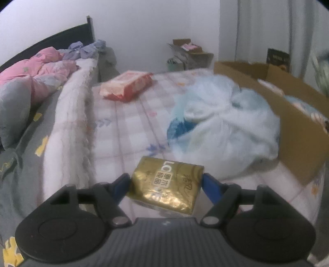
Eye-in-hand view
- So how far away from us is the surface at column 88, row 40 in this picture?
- Its depth is about 1.36 metres.
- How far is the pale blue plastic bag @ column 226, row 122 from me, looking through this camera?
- Its depth is about 0.23 metres.
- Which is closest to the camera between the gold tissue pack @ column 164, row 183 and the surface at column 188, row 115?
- The gold tissue pack @ column 164, row 183, it seems.
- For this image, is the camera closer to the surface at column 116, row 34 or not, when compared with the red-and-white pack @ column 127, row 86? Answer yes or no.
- No
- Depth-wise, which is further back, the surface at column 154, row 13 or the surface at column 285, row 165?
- The surface at column 154, row 13 is further away.
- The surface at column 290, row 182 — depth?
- 0.22 metres or so.
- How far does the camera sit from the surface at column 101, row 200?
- Looks like 0.08 metres.
